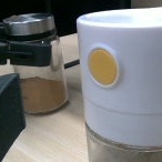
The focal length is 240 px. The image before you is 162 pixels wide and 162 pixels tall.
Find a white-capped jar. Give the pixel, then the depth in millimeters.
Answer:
[143, 102], 88 millimeters

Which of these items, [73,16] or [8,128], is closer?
[8,128]

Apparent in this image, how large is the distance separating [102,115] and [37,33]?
0.710ft

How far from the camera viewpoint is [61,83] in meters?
0.331

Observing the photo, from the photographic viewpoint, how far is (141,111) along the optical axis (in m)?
0.089

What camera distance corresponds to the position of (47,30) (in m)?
0.303

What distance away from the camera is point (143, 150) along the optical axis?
0.095 meters

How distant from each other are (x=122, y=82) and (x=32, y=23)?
22.6 centimetres

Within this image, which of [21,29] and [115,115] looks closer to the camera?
[115,115]

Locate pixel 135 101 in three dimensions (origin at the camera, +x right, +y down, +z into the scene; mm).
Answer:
(21, 8, 89)

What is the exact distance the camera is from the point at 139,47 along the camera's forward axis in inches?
3.15

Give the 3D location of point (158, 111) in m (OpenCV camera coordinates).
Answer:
(0.029, 0.011, 0.088)

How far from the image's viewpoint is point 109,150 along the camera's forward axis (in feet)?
0.338

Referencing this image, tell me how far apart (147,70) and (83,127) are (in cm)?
20.5

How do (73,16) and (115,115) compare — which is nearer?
(115,115)

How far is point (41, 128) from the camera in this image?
0.288m

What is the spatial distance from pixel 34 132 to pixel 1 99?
20.2 cm

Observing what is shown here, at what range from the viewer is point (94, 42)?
0.090m
